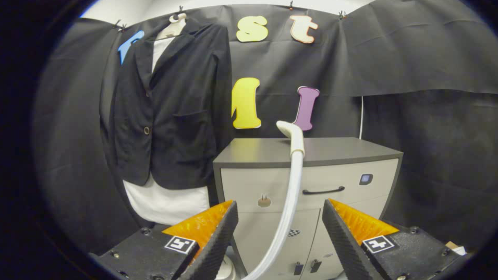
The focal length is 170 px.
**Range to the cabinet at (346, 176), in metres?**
0.372 m

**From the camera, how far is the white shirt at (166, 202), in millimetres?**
437 mm

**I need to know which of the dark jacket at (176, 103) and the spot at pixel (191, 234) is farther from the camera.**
the dark jacket at (176, 103)

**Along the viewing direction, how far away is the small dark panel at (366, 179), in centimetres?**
37.5 cm

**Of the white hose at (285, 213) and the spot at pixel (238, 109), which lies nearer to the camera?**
the white hose at (285, 213)

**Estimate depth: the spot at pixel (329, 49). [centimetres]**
83.9 cm

